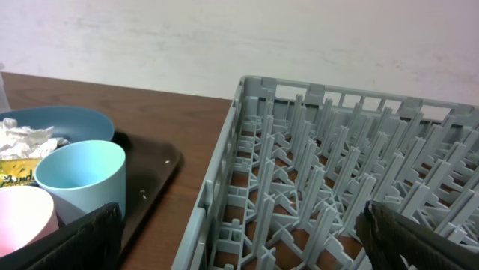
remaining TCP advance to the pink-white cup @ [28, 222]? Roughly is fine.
around 8 cm

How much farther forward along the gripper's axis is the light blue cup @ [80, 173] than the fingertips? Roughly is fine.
around 15 cm

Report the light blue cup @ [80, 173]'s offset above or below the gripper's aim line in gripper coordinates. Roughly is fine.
down 8 cm

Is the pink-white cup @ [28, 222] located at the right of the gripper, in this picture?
no

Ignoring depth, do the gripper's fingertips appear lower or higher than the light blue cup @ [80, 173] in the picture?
lower

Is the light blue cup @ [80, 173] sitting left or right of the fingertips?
left

